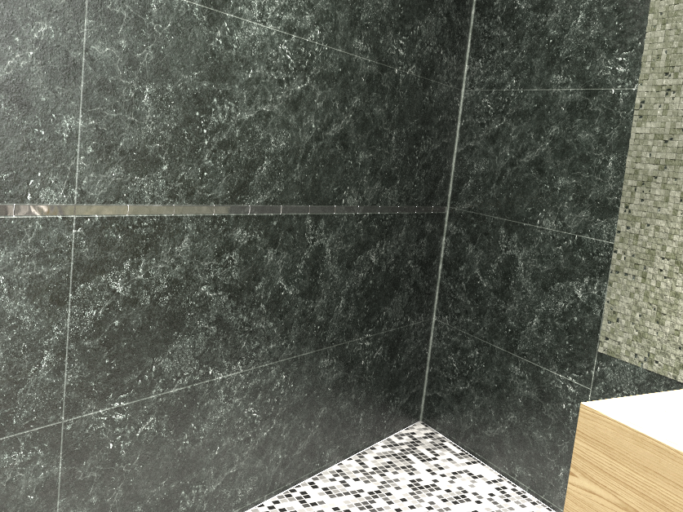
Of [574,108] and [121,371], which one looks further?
[574,108]

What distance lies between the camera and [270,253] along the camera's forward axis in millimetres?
2417

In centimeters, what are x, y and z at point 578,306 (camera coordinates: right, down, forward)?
(89, 19, 261)

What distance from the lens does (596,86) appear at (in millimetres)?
2552

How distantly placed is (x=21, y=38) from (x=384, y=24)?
142 cm

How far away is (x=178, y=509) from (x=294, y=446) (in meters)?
0.55

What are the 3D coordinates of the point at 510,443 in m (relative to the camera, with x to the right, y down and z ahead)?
(0.71, 0.79, 2.93)

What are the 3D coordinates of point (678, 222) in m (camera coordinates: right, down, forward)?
(1.10, -0.11, 2.22)

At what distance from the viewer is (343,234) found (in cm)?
273

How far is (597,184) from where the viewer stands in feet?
8.32

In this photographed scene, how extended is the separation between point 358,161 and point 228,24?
79 centimetres

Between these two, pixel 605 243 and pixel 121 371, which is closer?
pixel 121 371

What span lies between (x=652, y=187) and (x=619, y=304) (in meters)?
0.43

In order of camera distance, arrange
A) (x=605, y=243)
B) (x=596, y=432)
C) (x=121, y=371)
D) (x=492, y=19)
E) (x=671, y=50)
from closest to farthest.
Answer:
(x=596, y=432) → (x=121, y=371) → (x=671, y=50) → (x=605, y=243) → (x=492, y=19)

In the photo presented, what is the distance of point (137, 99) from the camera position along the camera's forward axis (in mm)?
1904

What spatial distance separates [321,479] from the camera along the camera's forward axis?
2831 millimetres

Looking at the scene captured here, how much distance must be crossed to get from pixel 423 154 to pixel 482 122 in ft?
1.04

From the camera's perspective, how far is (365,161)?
2.76 meters

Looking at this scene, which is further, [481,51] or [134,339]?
[481,51]

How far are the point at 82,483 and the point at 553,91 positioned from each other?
83.2 inches

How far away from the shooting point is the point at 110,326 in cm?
196

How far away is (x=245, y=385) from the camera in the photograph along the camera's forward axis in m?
2.43

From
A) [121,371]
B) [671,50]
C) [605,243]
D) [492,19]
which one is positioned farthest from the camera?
[492,19]
